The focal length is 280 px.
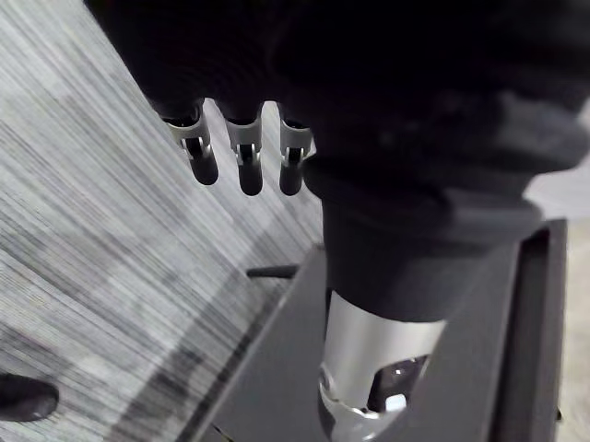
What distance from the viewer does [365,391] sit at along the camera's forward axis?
0.316 ft

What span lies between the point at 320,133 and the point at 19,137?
0.644 metres

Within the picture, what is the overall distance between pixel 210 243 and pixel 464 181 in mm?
690

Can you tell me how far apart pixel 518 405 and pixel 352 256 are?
0.808 feet

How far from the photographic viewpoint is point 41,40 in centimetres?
48.5

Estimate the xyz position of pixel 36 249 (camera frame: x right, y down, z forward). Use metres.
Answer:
(-0.459, 0.036, 0.476)

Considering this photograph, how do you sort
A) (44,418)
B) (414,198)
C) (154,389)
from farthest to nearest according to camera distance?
(154,389) > (44,418) > (414,198)

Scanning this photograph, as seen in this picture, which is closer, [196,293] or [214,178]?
[214,178]

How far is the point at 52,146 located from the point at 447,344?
685 mm

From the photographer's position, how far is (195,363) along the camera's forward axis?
65.6 centimetres

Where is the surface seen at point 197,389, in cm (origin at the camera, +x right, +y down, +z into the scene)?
(-24.7, 38.2, 65.5)

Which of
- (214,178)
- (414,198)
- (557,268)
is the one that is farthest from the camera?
(557,268)

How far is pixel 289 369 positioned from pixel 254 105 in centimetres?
36.4

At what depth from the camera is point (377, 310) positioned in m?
0.076

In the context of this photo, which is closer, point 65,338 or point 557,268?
point 557,268

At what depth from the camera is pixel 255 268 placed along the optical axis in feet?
2.441

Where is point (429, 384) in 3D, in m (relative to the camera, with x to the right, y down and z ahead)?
(0.119, 0.146, 0.259)

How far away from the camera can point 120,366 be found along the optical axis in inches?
21.66

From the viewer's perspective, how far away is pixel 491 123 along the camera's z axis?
0.147 feet

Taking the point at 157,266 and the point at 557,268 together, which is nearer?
the point at 557,268

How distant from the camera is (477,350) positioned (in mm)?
258

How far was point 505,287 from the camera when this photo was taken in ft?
0.931

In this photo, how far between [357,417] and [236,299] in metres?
0.669
